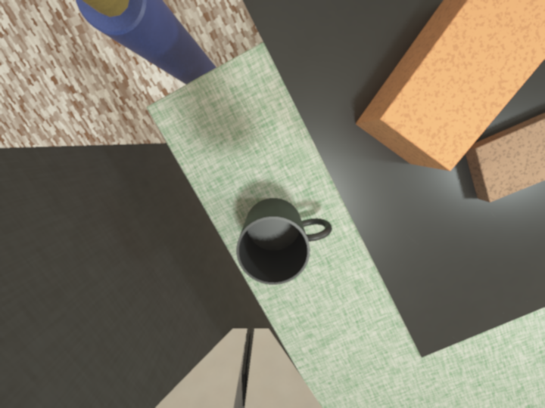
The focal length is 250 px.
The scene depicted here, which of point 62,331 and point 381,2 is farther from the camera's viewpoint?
point 381,2

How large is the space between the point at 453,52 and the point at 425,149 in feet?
0.32

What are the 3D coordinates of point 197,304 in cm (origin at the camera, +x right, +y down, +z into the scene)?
(-15.7, 21.1, 52.8)

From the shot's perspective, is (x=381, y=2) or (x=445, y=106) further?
(x=381, y=2)

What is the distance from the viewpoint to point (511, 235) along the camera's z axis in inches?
15.84

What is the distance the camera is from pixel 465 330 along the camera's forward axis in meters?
0.45

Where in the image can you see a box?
[456,78]

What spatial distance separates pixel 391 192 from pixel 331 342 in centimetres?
29.0

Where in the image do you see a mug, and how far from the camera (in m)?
(276, 242), 0.408 m

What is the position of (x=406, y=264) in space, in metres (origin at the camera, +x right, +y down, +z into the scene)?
(0.220, 0.101, 0.417)

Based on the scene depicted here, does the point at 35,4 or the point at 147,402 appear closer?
the point at 147,402

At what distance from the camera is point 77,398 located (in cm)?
25.7

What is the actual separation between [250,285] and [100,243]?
238mm

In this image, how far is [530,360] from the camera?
0.47m

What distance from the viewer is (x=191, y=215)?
0.69m

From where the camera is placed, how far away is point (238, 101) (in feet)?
1.18

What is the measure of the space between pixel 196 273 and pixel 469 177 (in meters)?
0.55

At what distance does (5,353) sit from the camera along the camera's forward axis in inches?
8.74

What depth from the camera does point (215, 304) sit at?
1.967 feet
